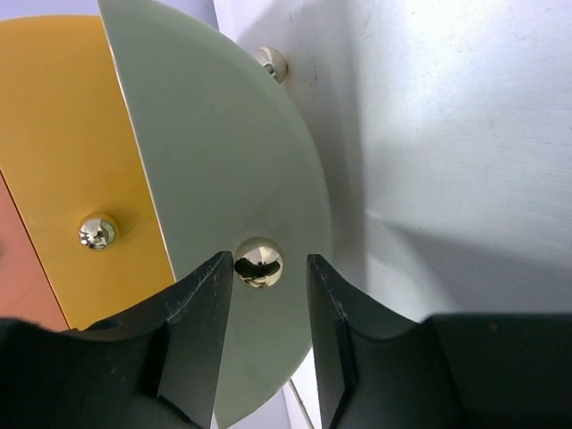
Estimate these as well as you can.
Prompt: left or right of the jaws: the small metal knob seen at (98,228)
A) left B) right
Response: A

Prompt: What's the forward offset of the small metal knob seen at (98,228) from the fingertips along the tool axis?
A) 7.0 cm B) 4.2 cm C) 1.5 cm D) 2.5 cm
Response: B

